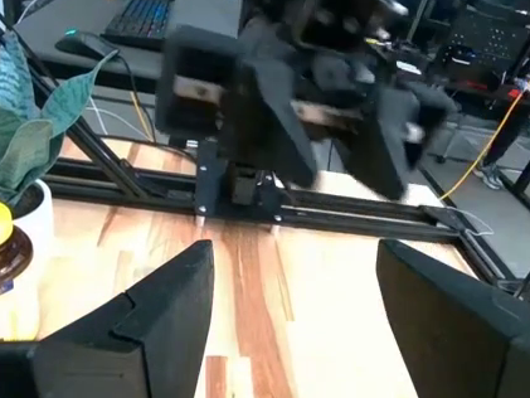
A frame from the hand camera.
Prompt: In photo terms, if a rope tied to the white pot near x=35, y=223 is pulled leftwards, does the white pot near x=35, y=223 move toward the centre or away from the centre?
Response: away from the centre

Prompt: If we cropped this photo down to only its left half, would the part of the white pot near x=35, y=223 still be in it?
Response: yes

